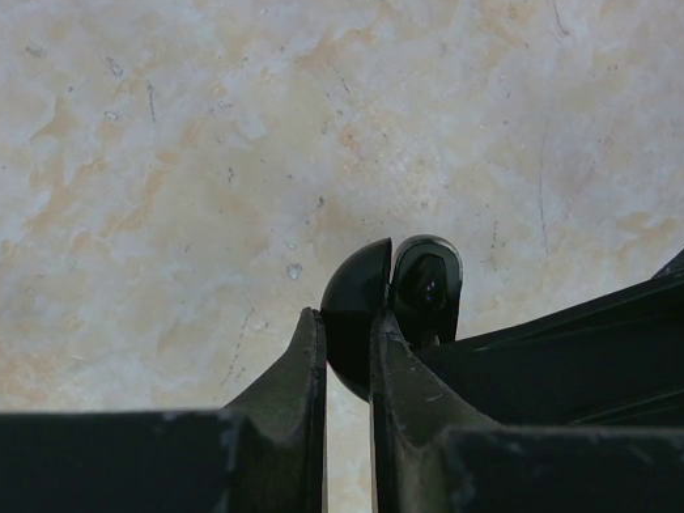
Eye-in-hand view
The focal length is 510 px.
Prompt: What's the depth of the black case at column 357, row 291 in this frame?
A: 5.4 inches B: 7.9 inches
Response: A

Prompt: Compute the depth of point column 569, row 164 in camera coordinates.
A: 23.4 inches B: 41.0 inches C: 13.3 inches
Response: C

Prompt: If I'm looking through this camera, how far away is point column 466, row 75?
A: 12.4 inches B: 7.4 inches
Response: A

Prompt: Length of the straight line joining the black case at column 357, row 291 and point column 474, row 330?
A: 5.7 inches B: 8.5 inches C: 3.8 inches
Response: B

Prompt: In three-dimensional space, how far apart are point column 466, row 75 and point column 544, row 131?
A: 2.6 inches B: 4.2 inches
Response: A

Prompt: How far back from the lens is point column 474, row 330?
A: 22.3 inches B: 13.1 inches C: 7.7 inches
Response: B

Prompt: How far away from the viewer does point column 185, row 223 sit?
A: 5.2 inches B: 7.7 inches C: 16.5 inches D: 11.2 inches
Response: D

Prompt: How far is point column 493, row 160 from me, looking through this camera?
A: 12.8 inches B: 6.3 inches C: 3.1 inches
Response: A

